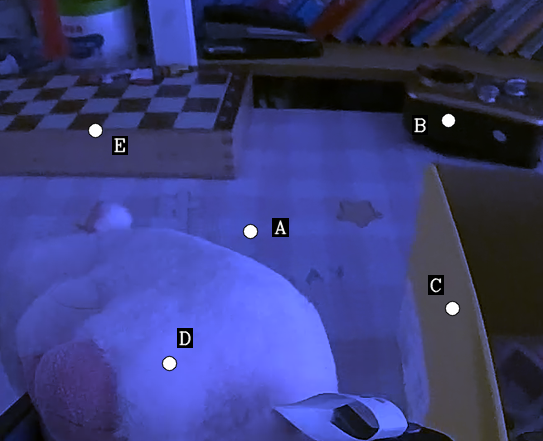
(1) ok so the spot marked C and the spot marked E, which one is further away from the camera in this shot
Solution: The spot marked E lies farther out.
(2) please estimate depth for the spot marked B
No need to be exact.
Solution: Depth: 21 in.
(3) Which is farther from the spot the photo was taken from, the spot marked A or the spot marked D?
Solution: The spot marked A, it's more distant.
